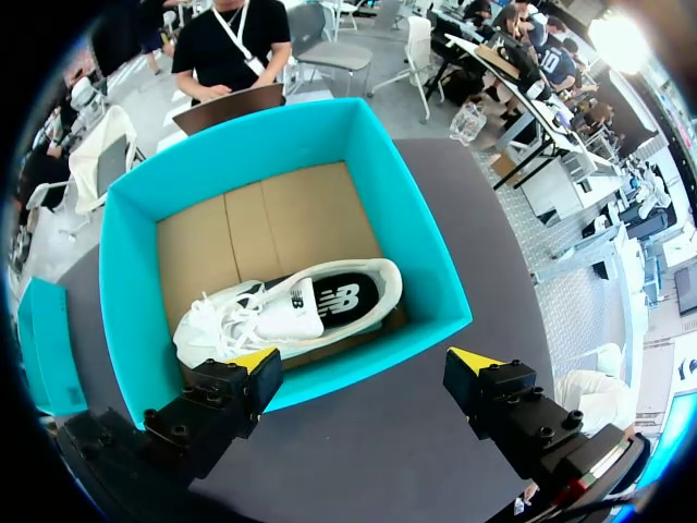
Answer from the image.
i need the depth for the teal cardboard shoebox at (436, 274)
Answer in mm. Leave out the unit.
227
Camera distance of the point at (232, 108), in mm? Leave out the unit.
426
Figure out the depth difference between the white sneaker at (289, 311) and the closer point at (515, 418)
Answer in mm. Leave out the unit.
151
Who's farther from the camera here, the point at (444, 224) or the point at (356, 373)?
point at (444, 224)
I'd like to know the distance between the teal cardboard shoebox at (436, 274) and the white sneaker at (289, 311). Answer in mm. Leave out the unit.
148
